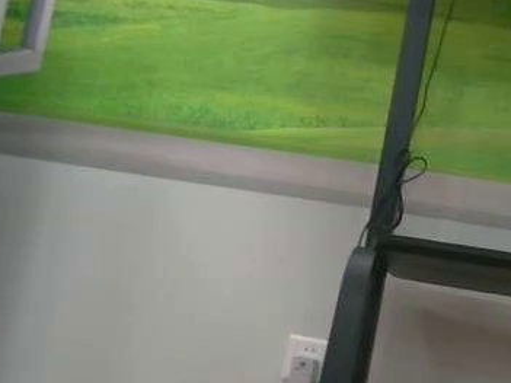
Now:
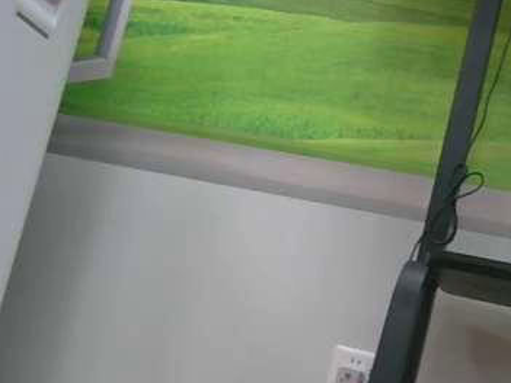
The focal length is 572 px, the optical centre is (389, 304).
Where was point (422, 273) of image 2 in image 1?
[371, 258]
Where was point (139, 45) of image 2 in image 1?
[68, 36]
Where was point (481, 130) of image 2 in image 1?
[422, 115]
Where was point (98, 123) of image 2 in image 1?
[28, 118]
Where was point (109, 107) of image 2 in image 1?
[40, 101]
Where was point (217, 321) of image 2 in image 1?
[166, 317]
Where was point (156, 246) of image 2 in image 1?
[98, 244]
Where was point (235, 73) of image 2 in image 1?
[171, 64]
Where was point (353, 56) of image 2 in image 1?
[291, 44]
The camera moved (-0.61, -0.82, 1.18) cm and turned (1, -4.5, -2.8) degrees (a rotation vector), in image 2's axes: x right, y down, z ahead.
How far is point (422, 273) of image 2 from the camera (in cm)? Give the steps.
In image 1: (371, 258)
Lens distortion: small
Corrected for the turn = (371, 258) rotated by (-1, 4.5, 2.8) degrees = (418, 268)
Parallax in y = 268 - 273 = -5 px, too small to triangulate
Depth by eye: about 79.7 cm
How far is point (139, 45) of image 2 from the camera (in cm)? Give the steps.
In image 1: (68, 36)
Lens distortion: small
Corrected for the turn = (68, 36) rotated by (-1, 4.5, 2.8) degrees = (139, 45)
Parallax in x = 139 - 139 = 0 px, too small to triangulate
Depth by eye: about 115.7 cm
